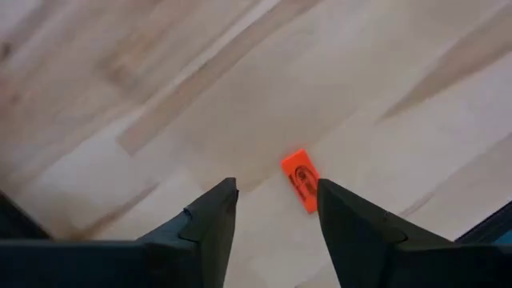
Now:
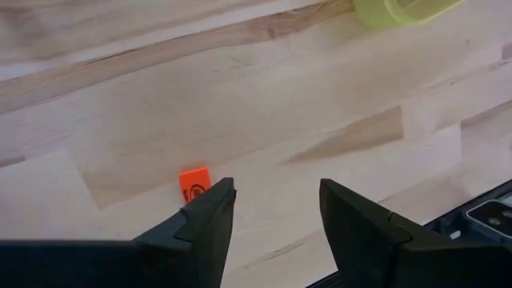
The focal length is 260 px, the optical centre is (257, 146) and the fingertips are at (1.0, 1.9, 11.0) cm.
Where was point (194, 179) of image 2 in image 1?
[295, 163]
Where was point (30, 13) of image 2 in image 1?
[124, 69]
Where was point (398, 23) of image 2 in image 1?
out of view
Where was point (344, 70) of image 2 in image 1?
out of view
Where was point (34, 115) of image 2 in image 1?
[152, 149]
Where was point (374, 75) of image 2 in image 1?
out of view
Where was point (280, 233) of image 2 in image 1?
[401, 193]
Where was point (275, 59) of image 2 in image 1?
[334, 16]
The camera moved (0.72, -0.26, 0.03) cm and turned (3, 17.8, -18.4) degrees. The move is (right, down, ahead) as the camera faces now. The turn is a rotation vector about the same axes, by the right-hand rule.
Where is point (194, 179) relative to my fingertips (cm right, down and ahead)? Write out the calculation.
Same point in image 1: (295, 163)
Lens distortion: small
Without the rotation = (295, 163) rotated by (-3, -17.8, 18.4) degrees = (205, 175)
Parallax in x = 205 - 194 = 11 px
Pixels from centre = 205 - 257 = -52 px
Depth = (focal length * move right - pixels from centre * move ahead) / parallax = (260 * 0.72 - (-52) * 0.03) / 11 = (187.2 - (-1.56)) / 11 = 188.76 / 11 = 17.2 cm
Right of the camera = (x - centre x) * depth / focal length = (194 - 257) * 17.2 / 260 = -4.2 cm
Down from the camera = (y - centre y) * depth / focal length = (179 - 146) * 17.2 / 260 = 2.2 cm
Offset = (right, down, depth) - fingertips = (-4.2, 2.2, 17.2) - (1.0, 1.9, 11.0) = (-5.2, 0.3, 6.2) cm
Between the fingers? no
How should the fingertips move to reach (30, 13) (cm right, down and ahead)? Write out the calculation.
Same point in image 1: (124, 69)
Lens distortion: small, but there's too little parallax to triangulate reliably
Depth ~ 12.5 cm
Right of the camera = (x - centre x) * depth / focal length = (30 - 257) * 12.5 / 260 = -10.9 cm
Down from the camera = (y - centre y) * depth / focal length = (13 - 146) * 12.5 / 260 = -6.4 cm
Offset = (right, down, depth) - fingertips = (-10.9, -6.4, 12.5) - (1.0, 1.9, 11.0) = (-11.9, -8.3, 1.5) cm
Between the fingers? no
